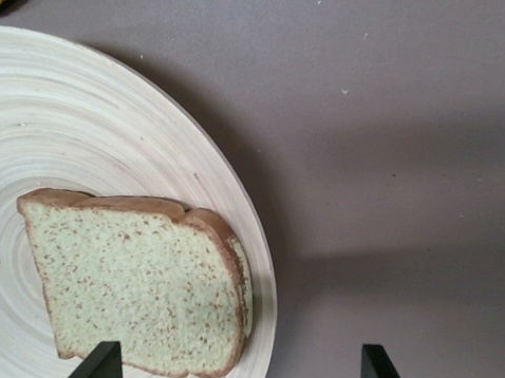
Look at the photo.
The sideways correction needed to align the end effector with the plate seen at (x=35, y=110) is 121 millimetres left.
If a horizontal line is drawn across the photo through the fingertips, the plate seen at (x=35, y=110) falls above it.
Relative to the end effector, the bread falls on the left.
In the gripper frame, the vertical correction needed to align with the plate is 104 millimetres up.
